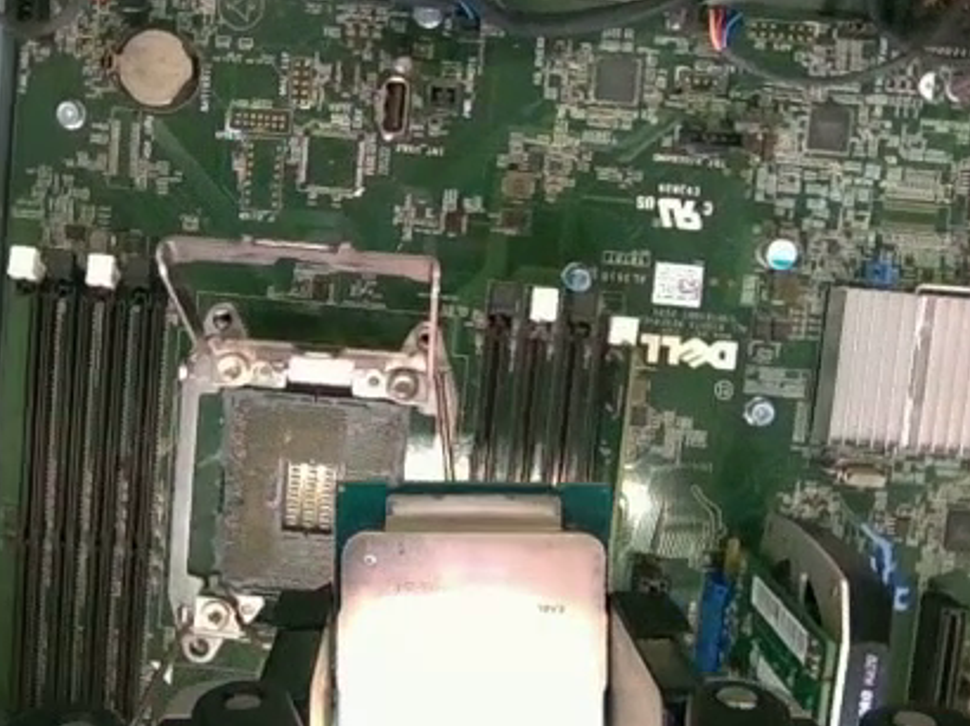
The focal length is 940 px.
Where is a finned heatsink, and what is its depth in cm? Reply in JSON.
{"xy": [921, 377], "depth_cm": 24.6}
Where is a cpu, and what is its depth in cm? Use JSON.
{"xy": [467, 656], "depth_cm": 14.3}
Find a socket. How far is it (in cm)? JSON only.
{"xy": [311, 467], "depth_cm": 25.9}
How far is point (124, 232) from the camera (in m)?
0.26
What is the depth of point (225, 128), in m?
0.26
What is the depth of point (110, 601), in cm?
26.7
